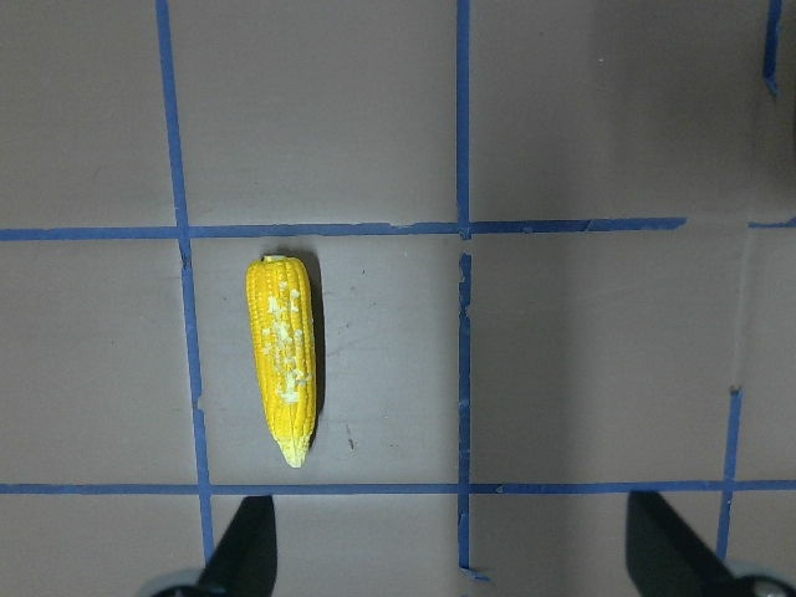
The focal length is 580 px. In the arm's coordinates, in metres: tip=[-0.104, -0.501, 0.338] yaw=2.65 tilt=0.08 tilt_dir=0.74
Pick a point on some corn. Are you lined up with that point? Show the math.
Corn: pixel (277, 282)
Going straight down, the gripper lands at: (426, 297)
Gap right in the picture ~ -0.115 m
Gap up in the picture ~ 0.020 m
Picture right, in the arm's axes = (cos(yaw), sin(yaw)) = (cos(2.65), sin(2.65)) = (-0.882, 0.472)
Picture up, in the arm's axes = (-sin(yaw), cos(yaw)) = (-0.472, -0.882)
Move = gap right * picture right + gap up * picture up = -0.115 * (-0.882, 0.472) + 0.020 * (-0.472, -0.882) = (0.092, -0.072) m
Target = tip + move = (-0.104, -0.501) + (0.092, -0.072) = (-0.012, -0.573) m
Length of the move = sqrt(0.092**2 + (-0.072)**2) = 0.117 m
Lined up (within 0.02 m)? 0.117 >= 0.02, so no
